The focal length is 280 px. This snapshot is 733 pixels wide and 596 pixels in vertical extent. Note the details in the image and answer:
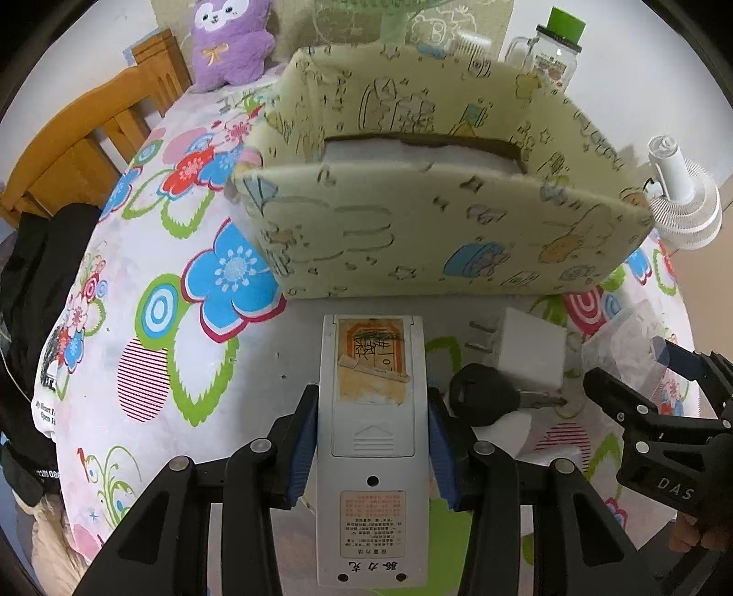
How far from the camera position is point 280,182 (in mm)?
72

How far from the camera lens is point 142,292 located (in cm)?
16.4

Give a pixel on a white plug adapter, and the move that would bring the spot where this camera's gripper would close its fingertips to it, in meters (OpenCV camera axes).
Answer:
[531, 353], offset (0.089, -0.017, 0.004)

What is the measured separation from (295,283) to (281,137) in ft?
0.23

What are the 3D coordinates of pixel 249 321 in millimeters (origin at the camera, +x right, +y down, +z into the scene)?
(-73, 1, 160)

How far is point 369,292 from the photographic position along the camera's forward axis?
145 millimetres

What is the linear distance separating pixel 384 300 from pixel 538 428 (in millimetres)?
127

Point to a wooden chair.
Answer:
(77, 146)

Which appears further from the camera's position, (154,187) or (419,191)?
(154,187)

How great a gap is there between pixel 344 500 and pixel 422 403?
4.8 centimetres

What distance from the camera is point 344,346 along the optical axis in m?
0.11

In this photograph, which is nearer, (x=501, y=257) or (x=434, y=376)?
(x=501, y=257)

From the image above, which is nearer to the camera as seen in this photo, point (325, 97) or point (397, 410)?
point (397, 410)

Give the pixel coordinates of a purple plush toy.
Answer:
[231, 41]

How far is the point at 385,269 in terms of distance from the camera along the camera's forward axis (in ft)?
0.40

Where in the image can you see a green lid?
(566, 26)

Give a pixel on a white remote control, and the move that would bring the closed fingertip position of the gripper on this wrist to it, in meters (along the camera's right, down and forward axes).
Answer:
(372, 440), offset (0.001, 0.010, -0.032)

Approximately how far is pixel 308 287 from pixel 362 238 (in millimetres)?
51

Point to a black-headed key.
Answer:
(485, 401)

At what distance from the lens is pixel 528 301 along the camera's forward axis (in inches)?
6.71

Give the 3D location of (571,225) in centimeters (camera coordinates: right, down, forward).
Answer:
(8.3, -3.8, 8.8)

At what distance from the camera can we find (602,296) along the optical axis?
176mm

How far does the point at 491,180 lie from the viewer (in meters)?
0.07
